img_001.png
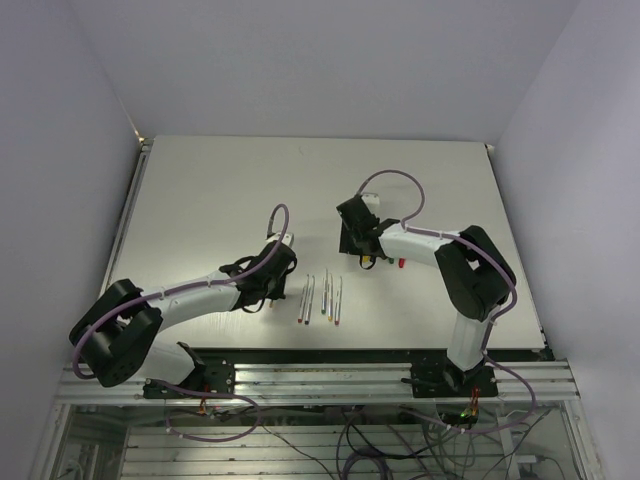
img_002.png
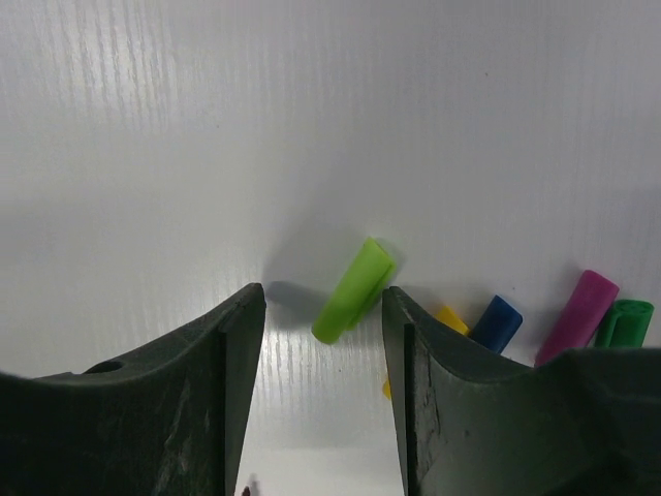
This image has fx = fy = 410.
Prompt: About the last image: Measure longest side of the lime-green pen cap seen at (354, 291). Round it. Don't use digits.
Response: Four centimetres.

